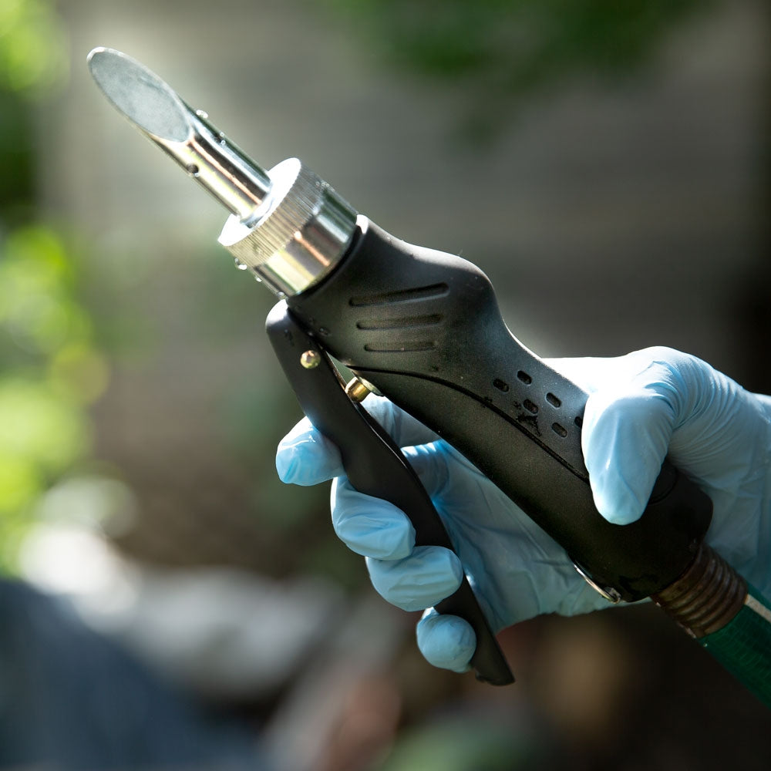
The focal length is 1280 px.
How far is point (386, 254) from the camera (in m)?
0.37
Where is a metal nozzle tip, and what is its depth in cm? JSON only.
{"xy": [140, 95], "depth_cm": 33.5}
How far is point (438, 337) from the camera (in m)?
0.37
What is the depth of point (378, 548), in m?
0.40
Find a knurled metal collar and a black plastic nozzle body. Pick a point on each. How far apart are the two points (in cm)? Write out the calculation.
Knurled metal collar: at (293, 230), depth ≈ 35.4 cm
Black plastic nozzle body: at (494, 402), depth ≈ 37.6 cm
Offset in the image plane ≈ 7.5 cm
Depth offset = 37.6 - 35.4 = 2.2 cm
Total distance = √(offset in the image plane² + depth offset²) = √(7.5² + 2.2²) = 7.8 cm
